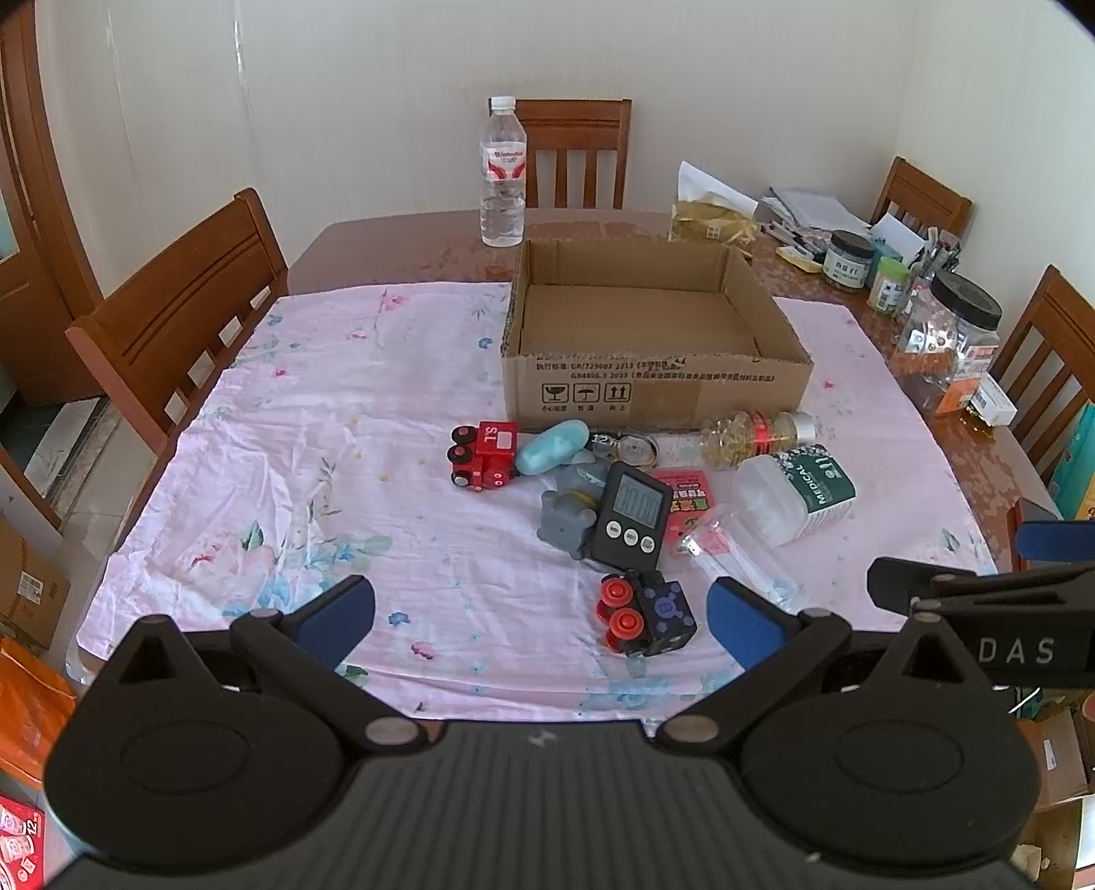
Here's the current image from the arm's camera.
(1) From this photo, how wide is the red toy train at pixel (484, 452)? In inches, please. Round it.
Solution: 2 inches
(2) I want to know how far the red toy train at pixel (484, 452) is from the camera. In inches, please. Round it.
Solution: 14 inches
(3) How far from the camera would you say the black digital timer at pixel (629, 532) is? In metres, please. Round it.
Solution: 0.32 metres
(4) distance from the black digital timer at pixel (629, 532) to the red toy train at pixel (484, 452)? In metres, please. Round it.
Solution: 0.12 metres
